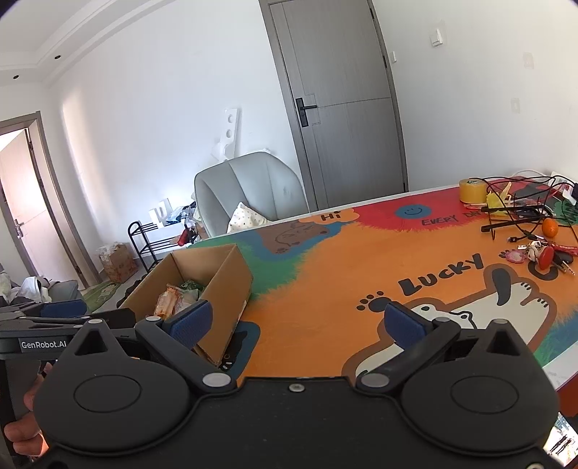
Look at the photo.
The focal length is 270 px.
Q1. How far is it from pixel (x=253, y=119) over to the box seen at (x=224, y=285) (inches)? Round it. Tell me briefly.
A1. Taking depth into account, pixel (x=253, y=119) and the box seen at (x=224, y=285) are 73 inches apart.

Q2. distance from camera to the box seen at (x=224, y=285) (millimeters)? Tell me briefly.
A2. The box seen at (x=224, y=285) appears at a camera distance of 384 millimeters.

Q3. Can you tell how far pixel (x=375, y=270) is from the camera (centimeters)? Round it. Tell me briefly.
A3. The distance between the lens and pixel (x=375, y=270) is 47 centimeters.

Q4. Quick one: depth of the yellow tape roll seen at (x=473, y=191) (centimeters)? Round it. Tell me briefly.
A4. The yellow tape roll seen at (x=473, y=191) lies at roughly 58 centimeters from the camera.

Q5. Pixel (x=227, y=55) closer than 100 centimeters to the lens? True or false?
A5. False

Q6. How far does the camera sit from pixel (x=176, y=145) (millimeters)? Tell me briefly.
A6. Relative to the camera, pixel (x=176, y=145) sits at a depth of 1995 millimeters.

